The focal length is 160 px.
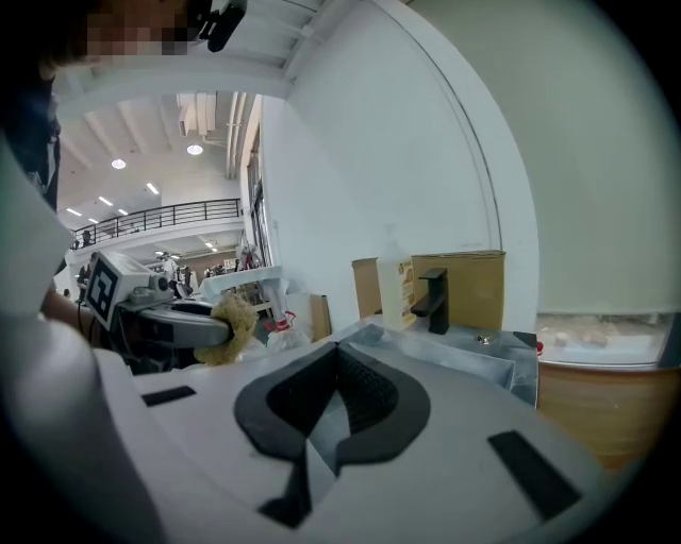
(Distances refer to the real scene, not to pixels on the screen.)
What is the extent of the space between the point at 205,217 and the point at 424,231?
6.638 m

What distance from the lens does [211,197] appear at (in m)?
4.514

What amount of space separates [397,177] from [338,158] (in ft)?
1.333

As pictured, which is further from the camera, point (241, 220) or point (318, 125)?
point (241, 220)

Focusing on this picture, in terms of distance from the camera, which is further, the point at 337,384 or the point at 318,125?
the point at 318,125

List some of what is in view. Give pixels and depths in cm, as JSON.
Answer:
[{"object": "scrubber", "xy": [232, 325], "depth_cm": 14.2}]

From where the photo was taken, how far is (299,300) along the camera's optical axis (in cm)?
122.1

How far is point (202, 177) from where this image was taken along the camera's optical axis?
421.5 centimetres

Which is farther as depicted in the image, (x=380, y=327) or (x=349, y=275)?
(x=349, y=275)

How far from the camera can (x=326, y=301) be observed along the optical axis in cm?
112.5

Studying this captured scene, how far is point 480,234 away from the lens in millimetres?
361

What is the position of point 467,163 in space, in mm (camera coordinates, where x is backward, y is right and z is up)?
(-337, 355, 296)

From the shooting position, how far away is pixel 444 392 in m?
0.312

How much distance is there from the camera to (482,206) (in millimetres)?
340

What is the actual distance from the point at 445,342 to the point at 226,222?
21.693 feet

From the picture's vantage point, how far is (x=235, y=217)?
5.112m

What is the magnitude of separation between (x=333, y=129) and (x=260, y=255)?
4.044m

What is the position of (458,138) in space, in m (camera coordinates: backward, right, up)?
(-0.333, 0.340, 0.379)
